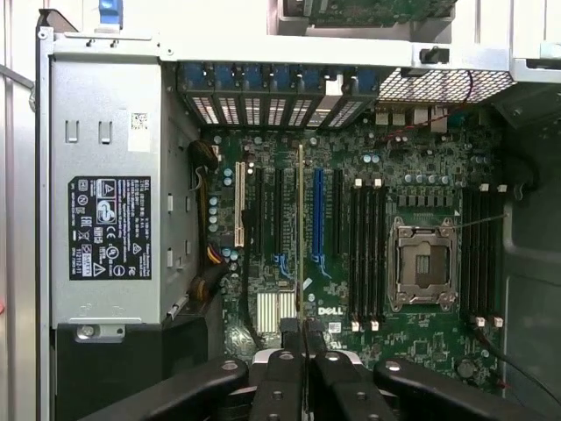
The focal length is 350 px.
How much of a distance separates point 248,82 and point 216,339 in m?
0.211

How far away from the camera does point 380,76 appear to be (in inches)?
10.05

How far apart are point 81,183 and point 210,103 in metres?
0.118

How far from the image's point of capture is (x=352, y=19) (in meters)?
0.351

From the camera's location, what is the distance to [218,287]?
13.22 inches

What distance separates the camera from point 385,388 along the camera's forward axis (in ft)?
0.304

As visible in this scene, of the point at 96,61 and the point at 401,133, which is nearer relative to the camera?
the point at 96,61

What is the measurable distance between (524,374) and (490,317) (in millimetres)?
58

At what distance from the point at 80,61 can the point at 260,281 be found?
9.75 inches

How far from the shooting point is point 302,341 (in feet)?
0.418

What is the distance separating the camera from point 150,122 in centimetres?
21.3

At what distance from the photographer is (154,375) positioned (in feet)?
0.699

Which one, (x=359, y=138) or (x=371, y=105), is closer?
(x=371, y=105)

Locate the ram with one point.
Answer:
[301,227]

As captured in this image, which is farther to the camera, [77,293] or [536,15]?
[536,15]

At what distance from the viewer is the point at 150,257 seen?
8.43 inches

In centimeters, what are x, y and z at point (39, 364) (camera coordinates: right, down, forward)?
(-14.7, 9.2, 21.0)

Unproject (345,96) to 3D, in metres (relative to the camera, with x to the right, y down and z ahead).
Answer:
(0.050, -0.090, 0.262)
